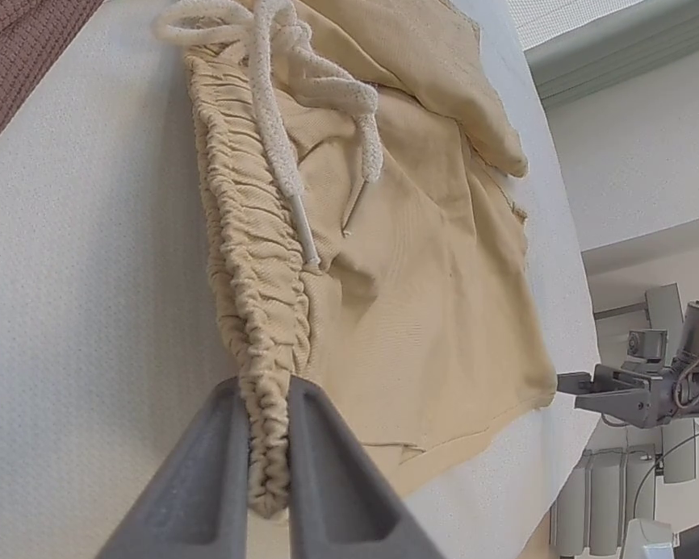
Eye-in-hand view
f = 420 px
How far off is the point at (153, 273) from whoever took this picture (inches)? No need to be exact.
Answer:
about 5 in
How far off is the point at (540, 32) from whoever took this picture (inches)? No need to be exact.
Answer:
about 65 in
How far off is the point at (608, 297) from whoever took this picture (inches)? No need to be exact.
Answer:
about 95 in
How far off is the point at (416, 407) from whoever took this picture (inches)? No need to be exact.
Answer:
about 9 in
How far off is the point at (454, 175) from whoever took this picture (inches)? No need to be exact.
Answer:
about 11 in
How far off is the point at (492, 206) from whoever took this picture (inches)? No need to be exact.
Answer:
about 14 in
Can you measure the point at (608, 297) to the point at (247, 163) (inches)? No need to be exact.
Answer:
about 111 in
